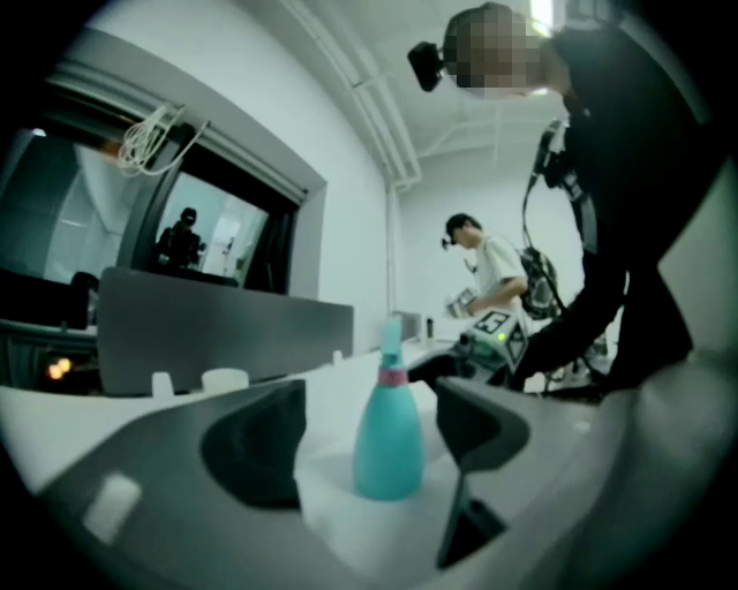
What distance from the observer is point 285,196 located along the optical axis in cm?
87.4

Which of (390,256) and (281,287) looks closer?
(281,287)

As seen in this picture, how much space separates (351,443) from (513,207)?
8.719ft

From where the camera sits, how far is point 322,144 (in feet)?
2.91

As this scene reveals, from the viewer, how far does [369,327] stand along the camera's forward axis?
4.591 ft

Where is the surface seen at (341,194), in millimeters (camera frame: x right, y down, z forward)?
(-204, -704, 1095)

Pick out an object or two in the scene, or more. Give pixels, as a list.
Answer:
- bottle [389, 445]

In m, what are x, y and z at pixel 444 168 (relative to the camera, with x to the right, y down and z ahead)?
(1.070, -1.860, 2.099)

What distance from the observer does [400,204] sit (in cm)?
231.2

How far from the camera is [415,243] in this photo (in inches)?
84.92

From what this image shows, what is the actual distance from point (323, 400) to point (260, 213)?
126.7 cm

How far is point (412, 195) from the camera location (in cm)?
225.5

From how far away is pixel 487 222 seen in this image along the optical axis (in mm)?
1798

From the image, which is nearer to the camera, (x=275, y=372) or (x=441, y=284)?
(x=275, y=372)

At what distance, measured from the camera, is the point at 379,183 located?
1.83m

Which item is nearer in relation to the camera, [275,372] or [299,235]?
[275,372]

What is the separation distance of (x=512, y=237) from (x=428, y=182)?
53.98 inches

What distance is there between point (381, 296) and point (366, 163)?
1379 millimetres
